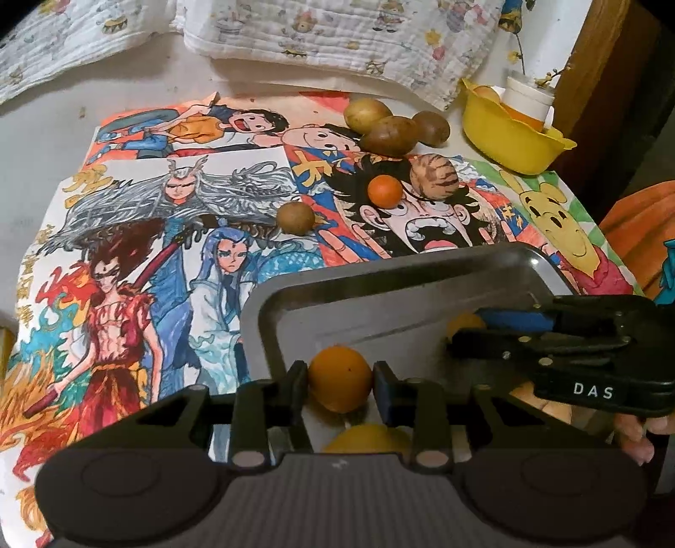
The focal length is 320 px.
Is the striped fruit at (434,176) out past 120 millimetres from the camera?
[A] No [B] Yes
B

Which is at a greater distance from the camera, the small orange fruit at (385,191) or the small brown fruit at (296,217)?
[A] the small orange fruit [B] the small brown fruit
A

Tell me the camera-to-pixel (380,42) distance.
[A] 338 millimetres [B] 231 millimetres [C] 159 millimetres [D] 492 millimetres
A

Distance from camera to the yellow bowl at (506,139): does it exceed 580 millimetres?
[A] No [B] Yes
A

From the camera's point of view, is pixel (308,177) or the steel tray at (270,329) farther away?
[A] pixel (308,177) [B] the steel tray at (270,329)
A

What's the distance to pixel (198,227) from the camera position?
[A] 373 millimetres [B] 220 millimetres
B

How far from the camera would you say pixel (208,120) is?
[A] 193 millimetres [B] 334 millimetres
B

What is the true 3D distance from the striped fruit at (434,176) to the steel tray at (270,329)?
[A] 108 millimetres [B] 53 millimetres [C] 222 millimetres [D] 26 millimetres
C

